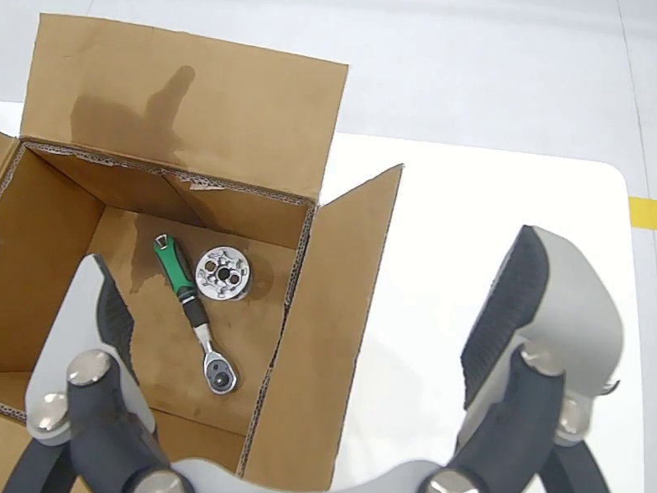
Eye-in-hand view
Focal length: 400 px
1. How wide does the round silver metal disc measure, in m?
0.059 meters
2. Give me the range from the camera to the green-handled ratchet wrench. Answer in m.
0.447 meters
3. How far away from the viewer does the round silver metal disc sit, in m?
0.429 meters
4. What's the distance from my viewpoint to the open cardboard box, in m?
0.437 meters
